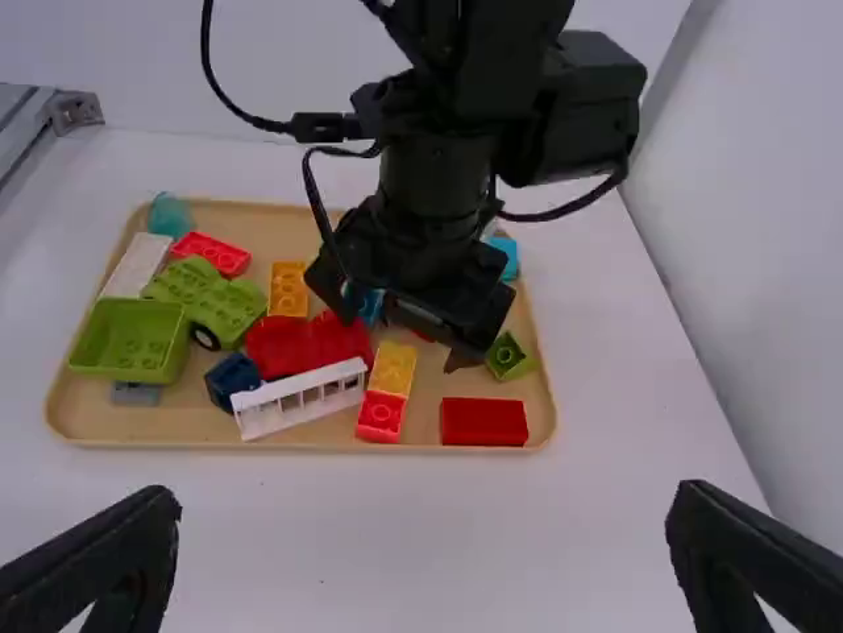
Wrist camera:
Operator: narrower than 0.016 meters, the yellow block at [393, 368]? (Y/N)
Robot: N
Operator: So how far is the yellow block at [393, 368] from the wooden tray at [83, 416] in meters? Round it. Digits only.
Robot: 0.23
Operator: the depth at the yellow block at [393, 368] in meters? Round it. Digits only.
Robot: 0.41
